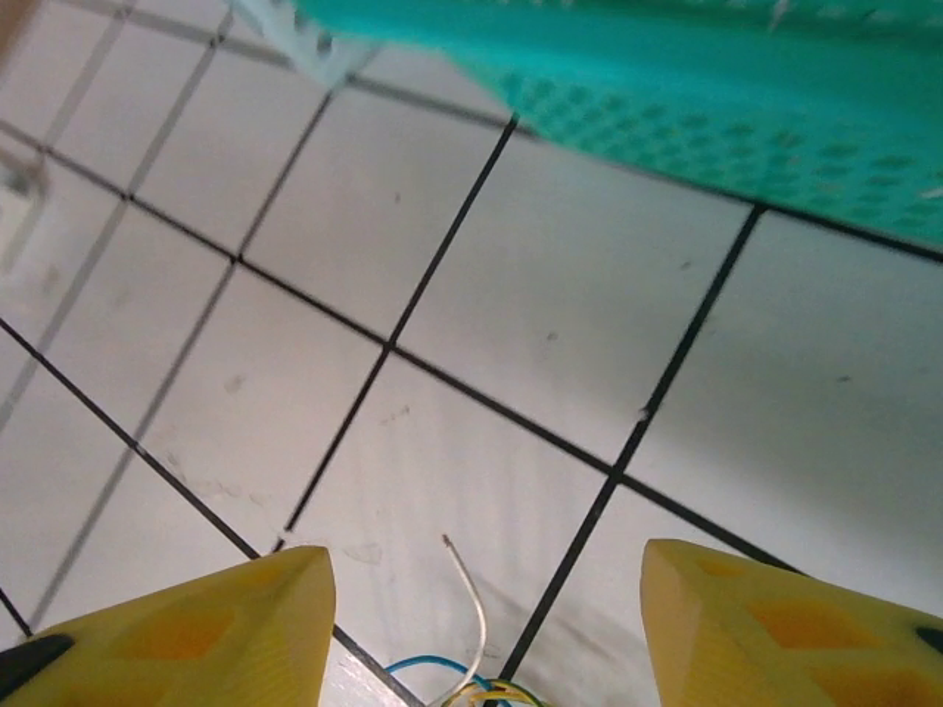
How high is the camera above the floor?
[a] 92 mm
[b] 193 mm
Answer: [b]
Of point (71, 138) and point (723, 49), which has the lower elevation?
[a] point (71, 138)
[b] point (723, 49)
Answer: [a]
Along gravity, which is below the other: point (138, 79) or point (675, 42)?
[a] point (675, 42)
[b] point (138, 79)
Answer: [b]
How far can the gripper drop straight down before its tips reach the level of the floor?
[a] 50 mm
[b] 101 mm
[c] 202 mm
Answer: [b]
